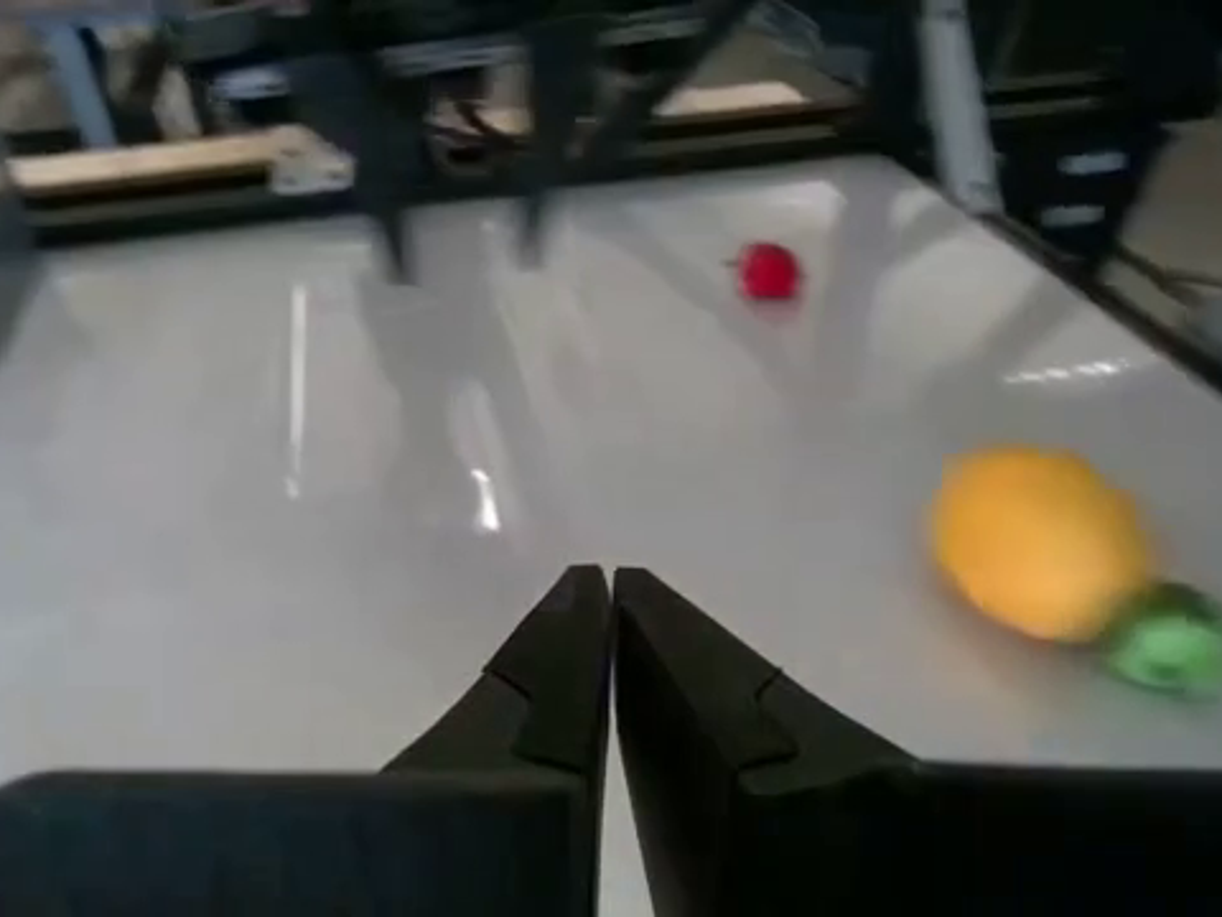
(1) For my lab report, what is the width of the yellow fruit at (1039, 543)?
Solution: 6.5 cm
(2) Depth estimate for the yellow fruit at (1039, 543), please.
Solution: 25.1 cm
